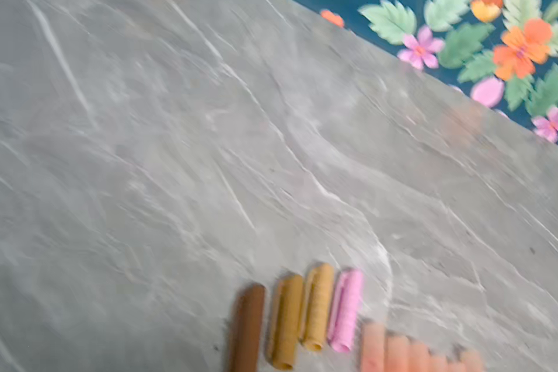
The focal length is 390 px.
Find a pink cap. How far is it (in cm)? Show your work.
Position in the image: (346, 291)
Edge pixels: (338, 352), (351, 268)
Apparent span = sqrt((351 - 338)^2 + (352 - 268)^2) = 85 px
Real span: about 5.5 cm
Distance from the camera = focal length * real span / apparent span = 390 * 5.5 / 85 = 25.2 cm
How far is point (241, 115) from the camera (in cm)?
33.7
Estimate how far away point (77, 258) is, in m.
0.219
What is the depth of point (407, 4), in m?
0.513
